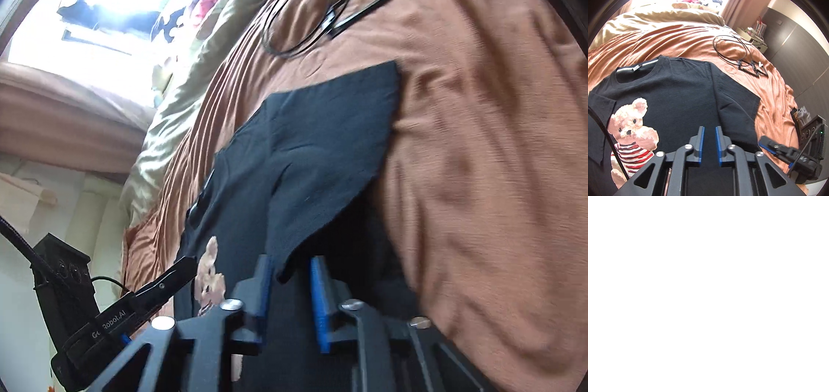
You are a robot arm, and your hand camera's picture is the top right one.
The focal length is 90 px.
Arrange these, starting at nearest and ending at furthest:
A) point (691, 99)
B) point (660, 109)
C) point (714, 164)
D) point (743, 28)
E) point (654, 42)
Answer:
point (714, 164)
point (660, 109)
point (691, 99)
point (654, 42)
point (743, 28)

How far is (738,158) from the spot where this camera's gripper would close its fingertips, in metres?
0.07

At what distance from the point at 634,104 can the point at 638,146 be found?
0.10 meters

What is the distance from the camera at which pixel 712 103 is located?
22.6cm

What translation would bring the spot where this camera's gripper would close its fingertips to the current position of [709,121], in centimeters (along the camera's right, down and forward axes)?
(0.2, 0.2, 7.2)

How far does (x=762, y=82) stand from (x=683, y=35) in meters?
0.41

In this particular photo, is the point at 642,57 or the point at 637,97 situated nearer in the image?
the point at 637,97

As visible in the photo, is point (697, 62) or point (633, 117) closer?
point (633, 117)

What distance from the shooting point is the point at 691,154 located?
7.0 centimetres

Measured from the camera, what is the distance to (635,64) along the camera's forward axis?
215 millimetres

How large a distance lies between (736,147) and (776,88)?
435 mm

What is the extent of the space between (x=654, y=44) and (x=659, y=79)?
0.598 ft

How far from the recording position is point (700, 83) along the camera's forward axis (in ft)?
0.82

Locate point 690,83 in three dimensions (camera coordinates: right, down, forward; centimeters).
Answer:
(-4.9, -5.7, 24.1)

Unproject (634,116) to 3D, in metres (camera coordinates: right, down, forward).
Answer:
(-0.170, 0.026, 0.159)

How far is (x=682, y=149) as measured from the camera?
0.07 m

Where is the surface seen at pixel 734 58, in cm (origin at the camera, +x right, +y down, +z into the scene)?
(11.6, -21.2, 37.4)

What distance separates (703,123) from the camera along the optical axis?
0.642ft

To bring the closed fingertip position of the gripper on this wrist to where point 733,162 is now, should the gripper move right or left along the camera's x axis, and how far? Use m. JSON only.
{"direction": "right", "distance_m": 0.021}

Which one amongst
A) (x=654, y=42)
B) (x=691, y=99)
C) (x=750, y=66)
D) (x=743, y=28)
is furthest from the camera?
(x=743, y=28)

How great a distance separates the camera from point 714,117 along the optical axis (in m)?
0.21

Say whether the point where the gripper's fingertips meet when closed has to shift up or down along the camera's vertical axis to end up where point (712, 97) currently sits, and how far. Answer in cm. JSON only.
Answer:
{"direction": "up", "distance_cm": 5.2}

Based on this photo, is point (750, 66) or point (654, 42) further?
point (750, 66)

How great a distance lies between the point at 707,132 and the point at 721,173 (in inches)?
3.66

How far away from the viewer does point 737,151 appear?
7.0 centimetres

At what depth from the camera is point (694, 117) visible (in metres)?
0.20

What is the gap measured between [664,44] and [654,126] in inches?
11.84
